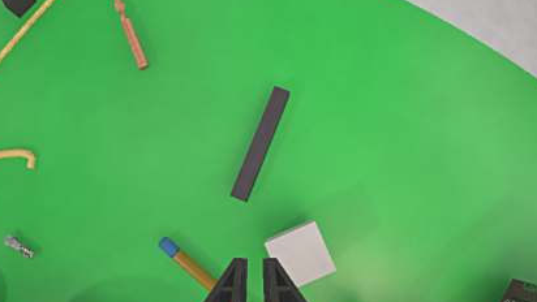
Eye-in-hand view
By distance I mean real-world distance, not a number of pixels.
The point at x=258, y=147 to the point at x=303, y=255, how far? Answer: 2.5 inches.
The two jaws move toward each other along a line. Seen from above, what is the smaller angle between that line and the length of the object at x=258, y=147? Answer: 68 degrees.
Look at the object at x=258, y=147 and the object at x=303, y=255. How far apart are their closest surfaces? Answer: 0.9 inches.
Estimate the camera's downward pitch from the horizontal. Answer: 80 degrees.
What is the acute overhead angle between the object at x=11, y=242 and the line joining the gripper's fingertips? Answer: 21 degrees.
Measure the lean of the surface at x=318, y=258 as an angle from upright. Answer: 90 degrees.
